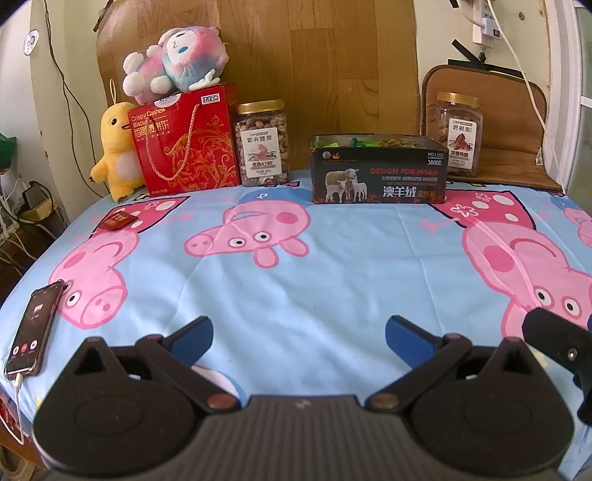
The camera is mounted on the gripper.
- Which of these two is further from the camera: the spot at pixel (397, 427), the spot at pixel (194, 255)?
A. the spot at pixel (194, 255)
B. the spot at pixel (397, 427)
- A
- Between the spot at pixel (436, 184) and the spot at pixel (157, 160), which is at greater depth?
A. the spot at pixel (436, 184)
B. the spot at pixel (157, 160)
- B
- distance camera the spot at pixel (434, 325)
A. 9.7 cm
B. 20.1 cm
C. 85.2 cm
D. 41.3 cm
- B
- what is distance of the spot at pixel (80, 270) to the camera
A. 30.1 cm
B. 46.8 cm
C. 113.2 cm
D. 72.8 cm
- A
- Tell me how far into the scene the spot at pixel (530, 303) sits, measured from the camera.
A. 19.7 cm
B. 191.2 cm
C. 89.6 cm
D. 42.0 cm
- A
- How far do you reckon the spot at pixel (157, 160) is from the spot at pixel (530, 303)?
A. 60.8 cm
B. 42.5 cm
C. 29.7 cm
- A
